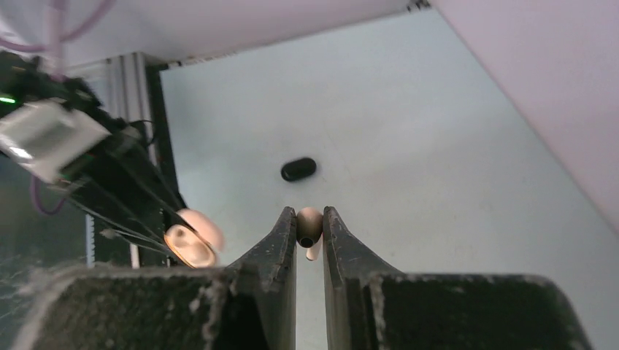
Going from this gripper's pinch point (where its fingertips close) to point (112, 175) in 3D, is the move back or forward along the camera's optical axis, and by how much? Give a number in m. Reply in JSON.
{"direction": "forward", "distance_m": 0.122}

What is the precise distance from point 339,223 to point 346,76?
639mm

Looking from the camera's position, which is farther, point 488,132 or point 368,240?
point 488,132

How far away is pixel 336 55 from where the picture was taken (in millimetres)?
736

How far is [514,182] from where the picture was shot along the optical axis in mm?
586

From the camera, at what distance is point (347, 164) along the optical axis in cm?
60.3

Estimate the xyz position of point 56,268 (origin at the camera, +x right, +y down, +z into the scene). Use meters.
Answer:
(-0.420, 0.153, 0.510)

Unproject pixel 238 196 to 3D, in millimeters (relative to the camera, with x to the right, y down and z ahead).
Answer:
(-135, 38, 574)

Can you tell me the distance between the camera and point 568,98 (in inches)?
21.89

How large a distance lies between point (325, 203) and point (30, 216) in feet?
1.72

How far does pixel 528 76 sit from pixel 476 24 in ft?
0.59

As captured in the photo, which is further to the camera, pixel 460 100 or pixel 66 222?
pixel 460 100

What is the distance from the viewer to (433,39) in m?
0.76

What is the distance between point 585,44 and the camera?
1.656 ft

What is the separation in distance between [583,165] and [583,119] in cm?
8.7

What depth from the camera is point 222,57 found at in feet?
2.44

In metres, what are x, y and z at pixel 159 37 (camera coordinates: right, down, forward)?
(-0.356, -0.322, 0.726)

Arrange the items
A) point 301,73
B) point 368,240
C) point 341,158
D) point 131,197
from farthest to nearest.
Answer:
point 301,73, point 341,158, point 368,240, point 131,197

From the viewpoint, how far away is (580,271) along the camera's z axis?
512mm

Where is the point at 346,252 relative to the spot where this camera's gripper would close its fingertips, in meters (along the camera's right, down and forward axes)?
(0.011, 0.004, -0.060)

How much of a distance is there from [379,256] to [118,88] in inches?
25.63

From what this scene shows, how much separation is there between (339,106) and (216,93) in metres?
0.27

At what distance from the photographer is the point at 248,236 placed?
21.24 inches

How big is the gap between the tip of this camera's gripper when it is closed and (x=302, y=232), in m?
0.01

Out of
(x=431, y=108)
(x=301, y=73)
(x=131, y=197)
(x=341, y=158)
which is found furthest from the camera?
(x=301, y=73)

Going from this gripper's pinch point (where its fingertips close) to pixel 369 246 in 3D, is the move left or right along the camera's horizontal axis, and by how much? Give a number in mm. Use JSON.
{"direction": "right", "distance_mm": 98}

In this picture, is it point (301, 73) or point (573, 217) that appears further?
point (301, 73)
